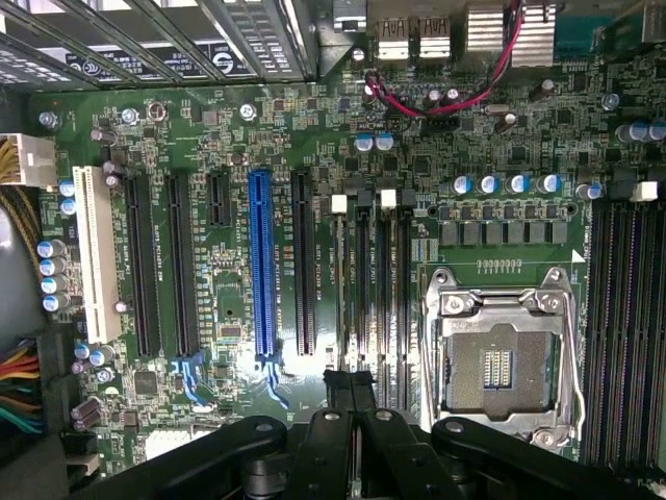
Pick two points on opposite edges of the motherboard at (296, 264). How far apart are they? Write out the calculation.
True span ≈ 26.8 cm
Endpoints: (61, 273), (591, 253)
Span in pixels = √((591 - 61)² + (273 - 253)²) = 530 px
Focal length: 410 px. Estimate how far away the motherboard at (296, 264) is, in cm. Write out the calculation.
Depth = focal length × true span / span in pixels = 410 × 26.8 / 530 = 20.7 cm
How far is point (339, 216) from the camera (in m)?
0.194
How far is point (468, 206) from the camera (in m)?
0.198
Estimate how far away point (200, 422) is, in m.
0.217
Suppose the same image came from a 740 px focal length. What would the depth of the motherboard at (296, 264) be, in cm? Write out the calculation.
Depth = focal length × true span / span in pixels = 740 × 26.8 / 530 = 37.4 cm
